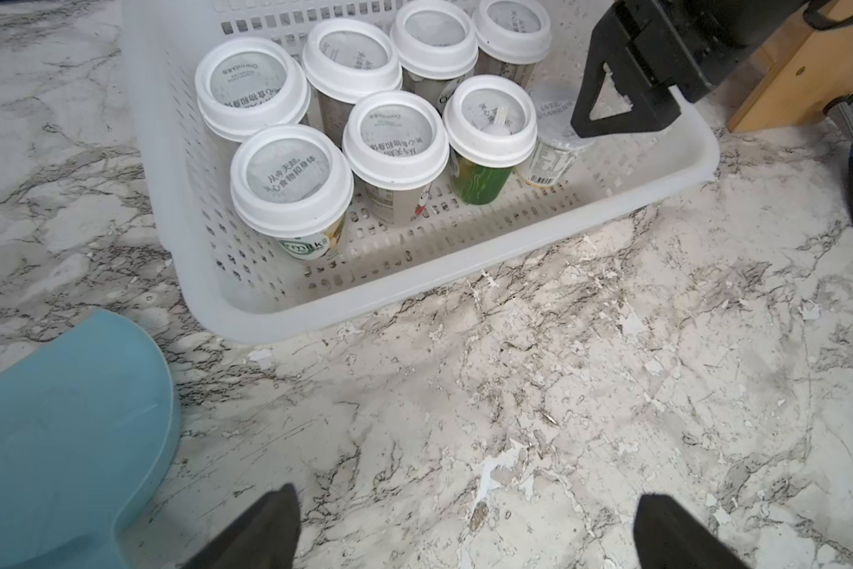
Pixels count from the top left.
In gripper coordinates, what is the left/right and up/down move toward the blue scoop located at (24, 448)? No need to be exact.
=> left 26 cm and down 9 cm
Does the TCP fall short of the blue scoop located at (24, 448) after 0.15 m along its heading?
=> nope
